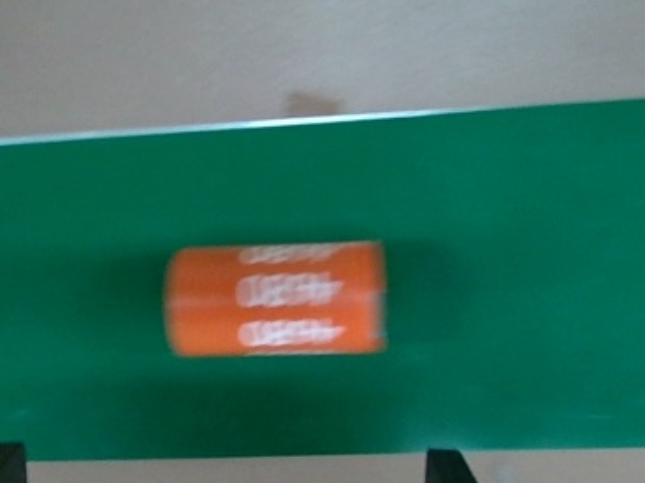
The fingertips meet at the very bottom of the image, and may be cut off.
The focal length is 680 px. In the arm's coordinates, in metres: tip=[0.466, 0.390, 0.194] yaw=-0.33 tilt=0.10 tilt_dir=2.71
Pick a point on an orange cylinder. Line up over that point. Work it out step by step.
Orange cylinder: at (234, 299)
Spot straight below the gripper: (271, 348)
Error right in the image ≈ -0.013 m
Error up in the image ≈ 0.020 m
Image right, in the arm's axes = (cos(yaw), sin(yaw)) = (cos(-0.33), sin(-0.33)) = (0.946, -0.324)
Image up, in the arm's axes = (-sin(yaw), cos(yaw)) = (0.324, 0.946)
Move = error right * image right + error up * image up = -0.013 * (0.946, -0.324) + 0.020 * (0.324, 0.946) = (-0.006, 0.023) m
Goal = tip + move = (0.466, 0.390) + (-0.006, 0.023) = (0.460, 0.413) m
Length of the move = sqrt((-0.006)^2 + 0.023^2) = 0.024 m
Lined up already (within 0.02 m)? 0.024 >= 0.02, so no
